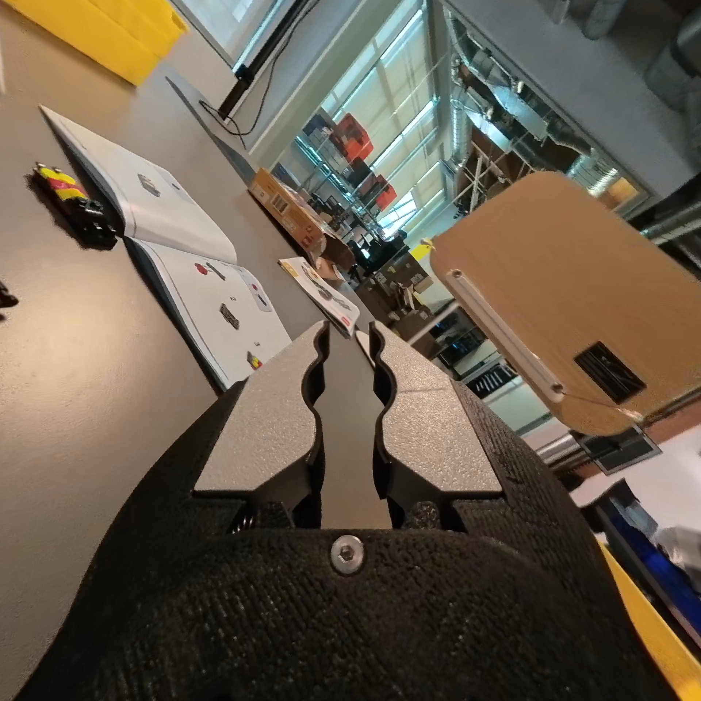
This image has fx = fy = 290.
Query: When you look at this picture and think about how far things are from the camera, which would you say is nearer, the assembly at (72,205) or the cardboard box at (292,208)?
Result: the assembly
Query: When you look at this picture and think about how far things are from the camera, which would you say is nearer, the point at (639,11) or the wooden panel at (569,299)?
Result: the wooden panel at (569,299)
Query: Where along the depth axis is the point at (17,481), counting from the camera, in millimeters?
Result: 91 millimeters
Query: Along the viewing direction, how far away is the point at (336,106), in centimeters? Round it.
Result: 378 centimeters
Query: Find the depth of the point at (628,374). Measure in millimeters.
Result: 355 millimeters
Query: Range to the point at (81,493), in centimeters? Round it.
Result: 10 centimeters
